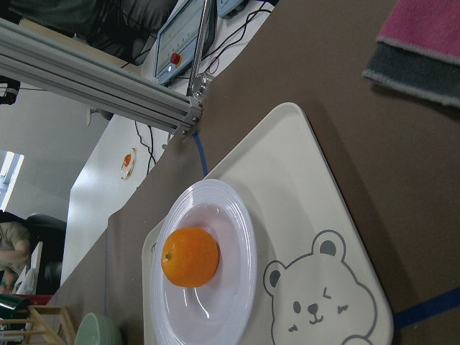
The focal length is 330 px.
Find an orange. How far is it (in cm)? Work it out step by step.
Position in the image: (190, 251)
Opposite edges: (190, 227), (190, 287)
Size in pixels = 287 - 227 = 60 px
True size ≈ 7.1 cm
Depth = focal length × true size / size in pixels = 330 × 7.1 / 60 = 39.0 cm
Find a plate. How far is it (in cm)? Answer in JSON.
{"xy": [206, 314], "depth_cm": 41.2}
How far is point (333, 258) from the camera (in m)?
0.29
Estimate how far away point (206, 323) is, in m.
0.41
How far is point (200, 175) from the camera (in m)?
0.51
